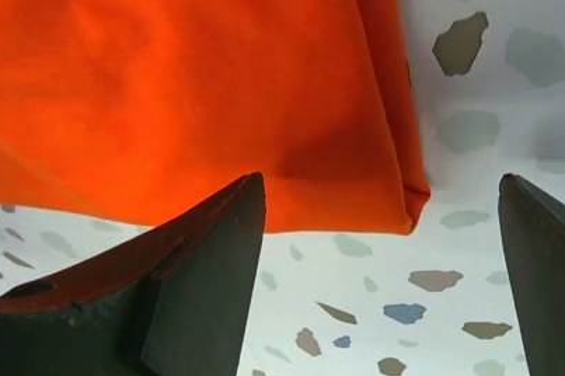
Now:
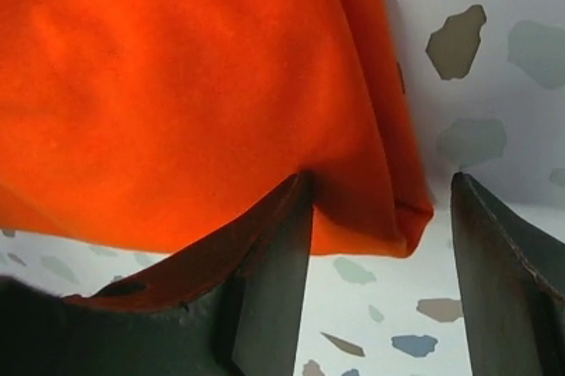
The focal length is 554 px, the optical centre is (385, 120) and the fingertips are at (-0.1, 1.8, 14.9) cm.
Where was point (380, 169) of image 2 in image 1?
[388, 154]
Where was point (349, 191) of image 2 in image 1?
[356, 174]
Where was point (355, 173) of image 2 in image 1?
[362, 158]
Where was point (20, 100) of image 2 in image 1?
[54, 85]
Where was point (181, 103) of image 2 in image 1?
[204, 92]
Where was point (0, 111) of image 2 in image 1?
[34, 95]
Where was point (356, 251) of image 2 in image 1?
[360, 229]
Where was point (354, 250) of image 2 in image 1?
[357, 228]
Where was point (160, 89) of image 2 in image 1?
[187, 78]
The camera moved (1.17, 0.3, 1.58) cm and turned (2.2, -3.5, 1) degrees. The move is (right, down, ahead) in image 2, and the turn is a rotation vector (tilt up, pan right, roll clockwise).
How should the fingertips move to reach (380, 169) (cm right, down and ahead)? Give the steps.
In image 1: (388, 154)
Lens distortion: small
With the camera's turn undone = (388, 154) rotated by (-2.2, 3.5, -1) degrees = (423, 175)
Disparity in x = 423 - 380 = 43 px
Pixels from centre = 423 - 385 = 38 px
Depth = (focal length * move right - pixels from centre * move ahead) / disparity = (554 * 1.17 - 38 * 1.58) / 43 = (648.18 - 60.04) / 43 = 588.14 / 43 = 13.7 cm
Right of the camera = (x - centre x) * depth / focal length = (380 - 385) * 13.7 / 554 = -0.1 cm
Down from the camera = (y - centre y) * depth / focal length = (169 - 120) * 13.7 / 554 = 1.2 cm
From the fingertips = (right, down, depth) - fingertips = (-0.1, 1.2, 13.7) - (-0.1, 1.8, 14.9) = (0.0, -0.6, -1.2) cm
Would closing now pinch that exact spot? maybe
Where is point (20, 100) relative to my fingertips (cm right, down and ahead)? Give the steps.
In image 1: (54, 85)
Lens distortion: small
With the camera's turn undone = (54, 85) rotated by (-2.2, 3.5, -1) degrees = (98, 112)
Disparity in x = 98 - 20 = 78 px
Pixels from centre = 98 - 385 = -287 px
Depth = (focal length * move right - pixels from centre * move ahead) / disparity = (554 * 1.17 - (-287) * 1.58) / 78 = (648.18 - (-453.46)) / 78 = 1101.64 / 78 = 14.1 cm
Right of the camera = (x - centre x) * depth / focal length = (20 - 385) * 14.1 / 554 = -9.3 cm
Down from the camera = (y - centre y) * depth / focal length = (100 - 120) * 14.1 / 554 = -0.5 cm
From the fingertips = (right, down, depth) - fingertips = (-9.3, -0.5, 14.1) - (-0.1, 1.8, 14.9) = (-9.2, -2.3, -0.8) cm
Would closing now pinch that exact spot? no
